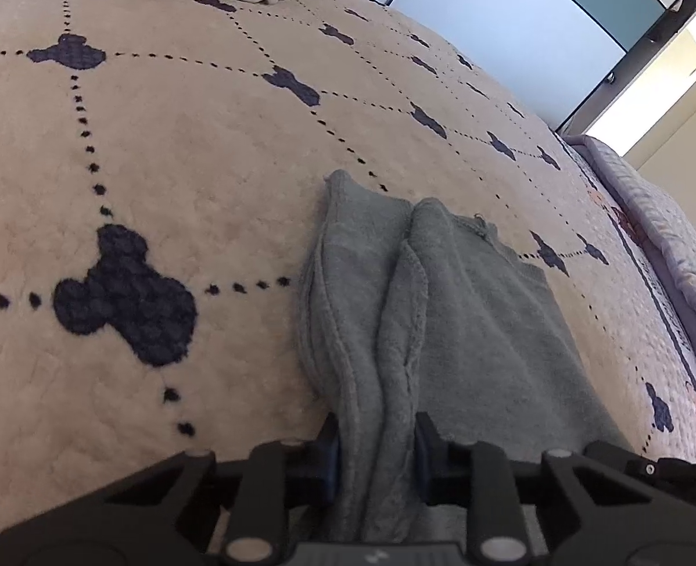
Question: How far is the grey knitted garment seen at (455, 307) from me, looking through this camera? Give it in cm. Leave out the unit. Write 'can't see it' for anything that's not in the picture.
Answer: 20.9

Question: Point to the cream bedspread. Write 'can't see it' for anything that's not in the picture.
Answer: (90, 154)

